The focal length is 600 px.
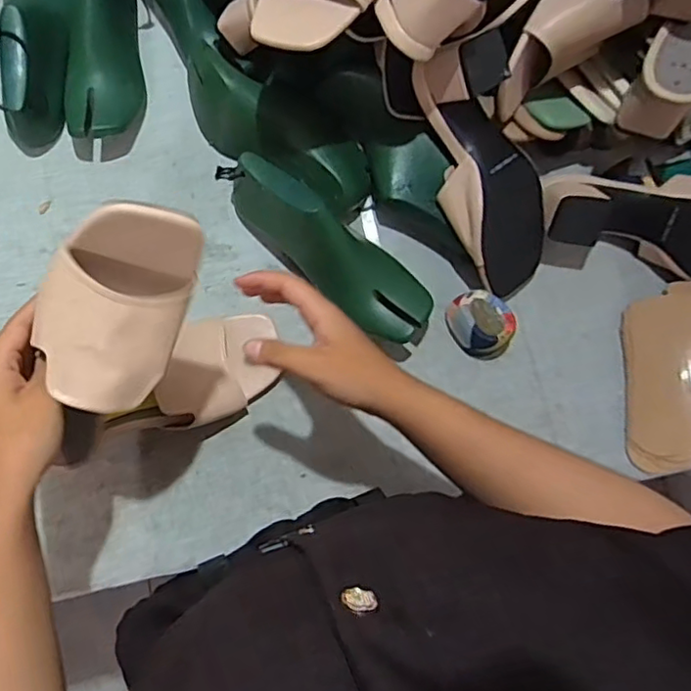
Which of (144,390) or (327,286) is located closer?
(144,390)

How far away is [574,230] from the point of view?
63.4cm

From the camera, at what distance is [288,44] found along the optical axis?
0.470 m

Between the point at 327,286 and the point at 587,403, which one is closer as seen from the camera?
the point at 327,286

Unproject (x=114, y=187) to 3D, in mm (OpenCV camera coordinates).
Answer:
(-250, -169, 593)

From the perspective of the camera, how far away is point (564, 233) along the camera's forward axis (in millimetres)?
635

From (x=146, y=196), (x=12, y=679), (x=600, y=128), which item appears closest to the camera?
(x=12, y=679)

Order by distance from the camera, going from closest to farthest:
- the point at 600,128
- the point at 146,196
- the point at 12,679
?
1. the point at 12,679
2. the point at 146,196
3. the point at 600,128

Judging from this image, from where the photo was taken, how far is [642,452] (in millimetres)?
646

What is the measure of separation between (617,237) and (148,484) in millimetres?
529

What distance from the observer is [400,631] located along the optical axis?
24.7cm

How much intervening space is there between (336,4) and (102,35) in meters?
0.260

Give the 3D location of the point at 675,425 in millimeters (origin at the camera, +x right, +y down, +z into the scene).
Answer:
(294, 71, 656)

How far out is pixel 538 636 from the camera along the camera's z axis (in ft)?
0.801

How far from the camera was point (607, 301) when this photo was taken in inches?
26.54

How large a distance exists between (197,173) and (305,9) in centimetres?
21.7

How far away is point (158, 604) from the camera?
472 millimetres

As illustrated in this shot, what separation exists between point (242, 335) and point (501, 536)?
0.336 meters

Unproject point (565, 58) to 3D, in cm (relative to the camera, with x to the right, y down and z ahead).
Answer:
(19.1, -26.7, 59.5)

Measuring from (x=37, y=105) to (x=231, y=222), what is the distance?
0.756ft

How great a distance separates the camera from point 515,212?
2.046ft

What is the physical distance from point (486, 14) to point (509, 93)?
0.078 metres
